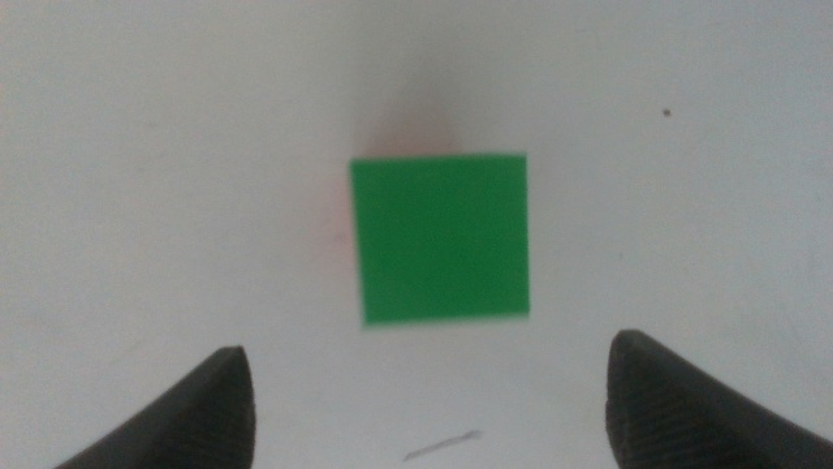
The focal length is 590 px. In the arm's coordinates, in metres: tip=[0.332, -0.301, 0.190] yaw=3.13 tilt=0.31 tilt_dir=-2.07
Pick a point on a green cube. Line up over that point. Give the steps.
Green cube: pixel (440, 206)
Going straight down, the gripper lands at: (407, 332)
Offset right in the picture ≈ 0.010 m
Offset up in the picture ≈ 0.035 m
Picture right, in the arm's axes = (cos(yaw), sin(yaw)) = (cos(3.13), sin(3.13)) = (-1.000, 0.012)
Picture up, in the arm's axes = (-sin(yaw), cos(yaw)) = (-0.012, -1.000)
Move = offset right × picture right + offset up × picture up = 0.010 × (-1.000, 0.012) + 0.035 × (-0.012, -1.000) = (-0.010, -0.035) m
New position = tip + move = (0.332, -0.301) + (-0.010, -0.035) = (0.322, -0.336) m
Length of the move = √((-0.010)² + (-0.035)²) = 0.036 m
Lined up already (within 0.02 m)? 0.036 ≥ 0.02, so no
